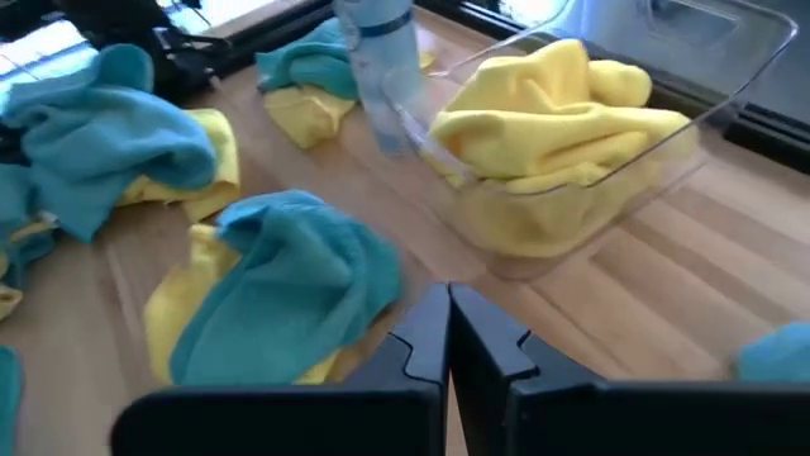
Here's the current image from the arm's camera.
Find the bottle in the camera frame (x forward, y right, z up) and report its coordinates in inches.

(12.3, -1.1, 6.0)

